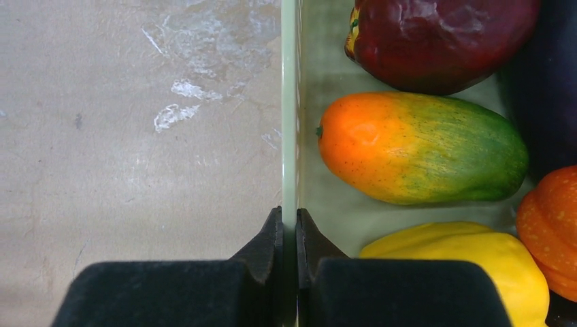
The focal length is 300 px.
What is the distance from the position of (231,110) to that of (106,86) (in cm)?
8.5

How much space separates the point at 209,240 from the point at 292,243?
123 mm

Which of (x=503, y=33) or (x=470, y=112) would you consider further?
(x=470, y=112)

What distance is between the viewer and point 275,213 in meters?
0.13

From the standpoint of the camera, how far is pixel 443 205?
0.613 ft

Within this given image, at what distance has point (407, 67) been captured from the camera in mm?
148

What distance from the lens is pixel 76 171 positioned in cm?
20.1

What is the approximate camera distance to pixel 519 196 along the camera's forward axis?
18.3 cm

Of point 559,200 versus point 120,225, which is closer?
point 559,200

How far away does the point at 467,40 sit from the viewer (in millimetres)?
130

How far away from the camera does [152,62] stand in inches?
7.71

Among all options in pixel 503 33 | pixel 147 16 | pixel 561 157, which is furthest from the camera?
pixel 147 16

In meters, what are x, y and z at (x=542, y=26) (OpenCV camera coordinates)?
(0.125, -0.071, 0.147)

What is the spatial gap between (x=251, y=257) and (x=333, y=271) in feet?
0.19

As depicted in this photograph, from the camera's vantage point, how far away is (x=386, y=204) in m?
0.19

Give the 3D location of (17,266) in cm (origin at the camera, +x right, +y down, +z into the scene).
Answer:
(-19.5, 7.0, 20.6)

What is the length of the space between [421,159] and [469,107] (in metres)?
0.04

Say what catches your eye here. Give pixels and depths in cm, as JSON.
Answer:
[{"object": "dark red fruit", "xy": [435, 41], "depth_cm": 13.4}, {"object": "orange pumpkin", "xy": [551, 224], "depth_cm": 13.8}, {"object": "yellow pepper", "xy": [499, 257], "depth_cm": 14.1}, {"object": "pale green basket", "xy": [289, 102], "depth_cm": 11.8}, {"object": "orange-green fruit", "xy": [422, 147], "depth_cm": 14.7}, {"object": "purple eggplant", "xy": [551, 102], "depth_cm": 15.1}]
